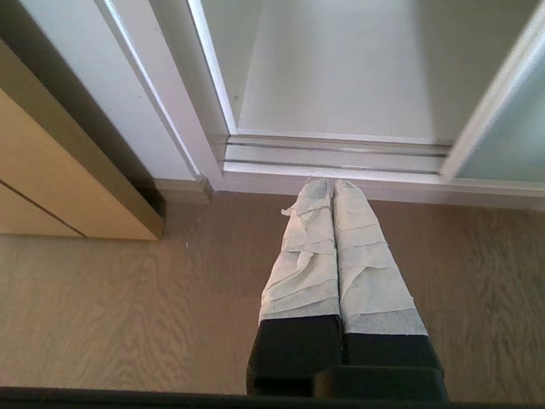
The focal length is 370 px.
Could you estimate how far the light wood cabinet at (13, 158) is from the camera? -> 48.6cm.
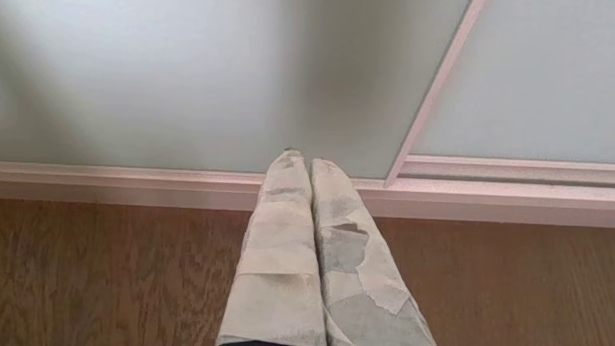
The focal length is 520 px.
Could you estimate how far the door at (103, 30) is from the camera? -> 48.1cm.
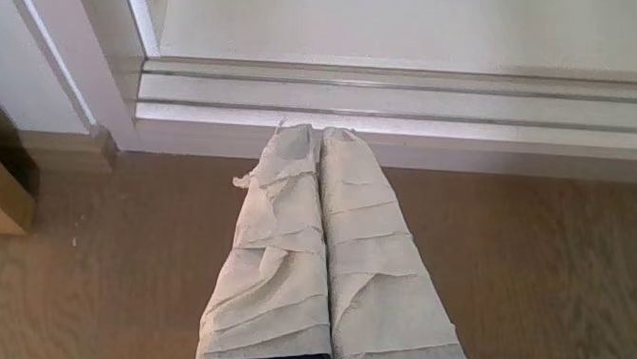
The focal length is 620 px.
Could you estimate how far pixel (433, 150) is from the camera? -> 77.1cm.
